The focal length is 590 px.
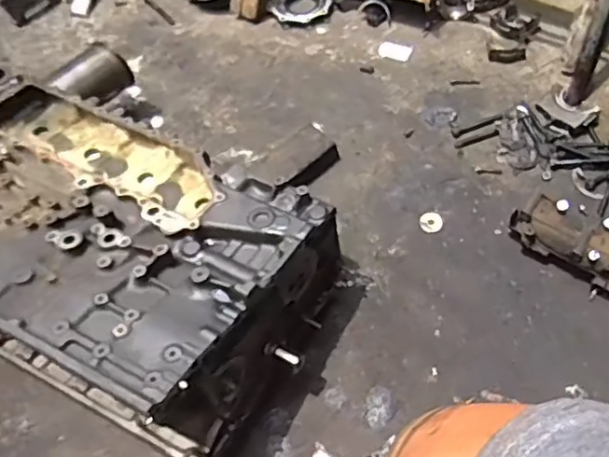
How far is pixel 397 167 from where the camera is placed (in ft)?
5.317

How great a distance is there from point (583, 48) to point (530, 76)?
18.7 cm

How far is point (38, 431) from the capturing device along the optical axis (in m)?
1.413

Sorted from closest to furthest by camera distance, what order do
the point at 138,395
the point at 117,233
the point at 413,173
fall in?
the point at 138,395 → the point at 117,233 → the point at 413,173

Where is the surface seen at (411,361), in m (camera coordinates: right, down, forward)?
(0.254, 0.309, 1.362)

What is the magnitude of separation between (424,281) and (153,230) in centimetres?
62.9

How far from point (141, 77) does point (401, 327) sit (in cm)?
115.9

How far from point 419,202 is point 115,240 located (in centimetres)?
75.1

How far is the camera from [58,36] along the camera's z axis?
209.8 centimetres

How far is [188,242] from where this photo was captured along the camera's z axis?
1229mm

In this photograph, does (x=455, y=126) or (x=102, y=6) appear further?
(x=102, y=6)

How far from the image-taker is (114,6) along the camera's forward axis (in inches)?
84.67

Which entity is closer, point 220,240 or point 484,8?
point 220,240

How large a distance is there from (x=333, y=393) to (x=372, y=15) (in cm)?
122.3

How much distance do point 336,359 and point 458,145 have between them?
691 millimetres

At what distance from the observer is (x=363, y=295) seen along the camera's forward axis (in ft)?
4.797

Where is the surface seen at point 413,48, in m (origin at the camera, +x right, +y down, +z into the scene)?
(0.352, -0.574, 1.850)

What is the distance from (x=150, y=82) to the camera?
1.953m

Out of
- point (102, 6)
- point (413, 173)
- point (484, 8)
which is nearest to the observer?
point (413, 173)

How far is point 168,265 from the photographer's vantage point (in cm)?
117.8

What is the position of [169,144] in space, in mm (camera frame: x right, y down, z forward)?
(-281, -186, 1396)

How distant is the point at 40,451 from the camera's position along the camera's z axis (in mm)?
1392

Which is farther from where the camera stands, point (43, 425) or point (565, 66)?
point (565, 66)
